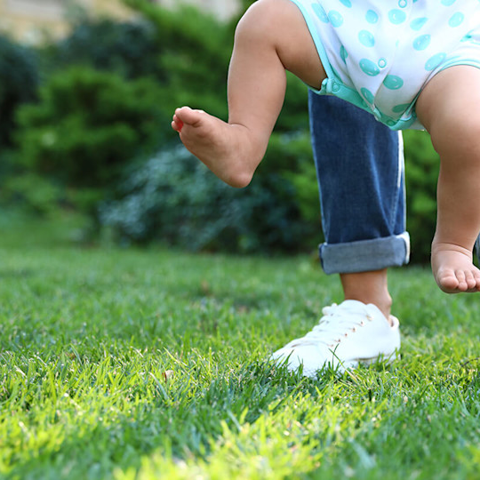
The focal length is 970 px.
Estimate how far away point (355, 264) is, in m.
1.613
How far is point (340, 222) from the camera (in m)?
1.639
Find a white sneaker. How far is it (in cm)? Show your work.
Location: (343, 340)
Opposite edges: (271, 359), (399, 324)
Size in the image = √((399 - 271)² + (359 - 324)²) = 133 px
Actual size ≈ 20.8 cm
Depth = focal length × actual size / size in the image = 970 × 20.8 / 133 = 151.7 cm
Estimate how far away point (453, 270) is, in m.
1.321
